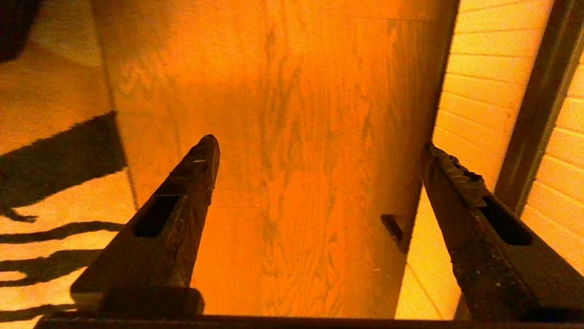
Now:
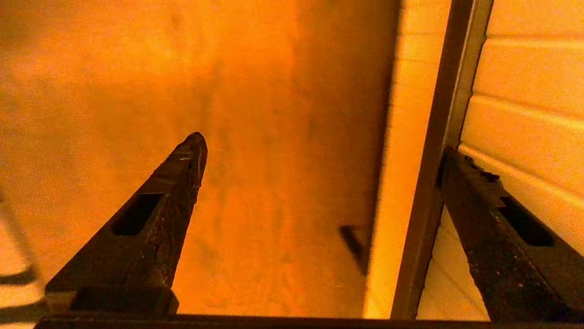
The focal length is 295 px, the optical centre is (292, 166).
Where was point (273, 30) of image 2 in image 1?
[343, 46]
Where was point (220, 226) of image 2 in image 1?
[282, 204]
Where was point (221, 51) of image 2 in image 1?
[301, 61]
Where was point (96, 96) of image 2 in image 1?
[205, 90]
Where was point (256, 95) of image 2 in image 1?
[324, 96]
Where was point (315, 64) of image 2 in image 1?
[374, 74]
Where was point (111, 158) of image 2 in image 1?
hidden
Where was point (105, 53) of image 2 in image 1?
[216, 58]
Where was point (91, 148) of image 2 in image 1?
[195, 130]
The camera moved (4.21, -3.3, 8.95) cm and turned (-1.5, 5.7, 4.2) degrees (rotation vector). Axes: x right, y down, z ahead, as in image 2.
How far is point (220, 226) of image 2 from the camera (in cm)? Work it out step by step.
Same point in image 1: (282, 204)
Lens distortion: small
With the camera's turn undone = (282, 204) rotated by (1.5, -5.7, -4.2) degrees = (255, 198)
Disparity in x = 255 - 220 = 35 px
Pixels from centre = 255 - 292 = -37 px
Depth = (focal length * move right - pixels from centre * move ahead) / disparity = (295 * 4.21 - (-37) * 8.95) / 35 = (1241.95 - (-331.15)) / 35 = 1573.1 / 35 = 44.9 cm
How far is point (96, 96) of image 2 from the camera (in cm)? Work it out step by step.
Same point in image 1: (205, 90)
Lens distortion: small
With the camera's turn undone = (205, 90) rotated by (1.5, -5.7, -4.2) degrees = (165, 87)
Disparity in x = 165 - 96 = 69 px
Pixels from centre = 165 - 292 = -127 px
Depth = (focal length * move right - pixels from centre * move ahead) / disparity = (295 * 4.21 - (-127) * 8.95) / 69 = (1241.95 - (-1136.65)) / 69 = 2378.6 / 69 = 34.5 cm
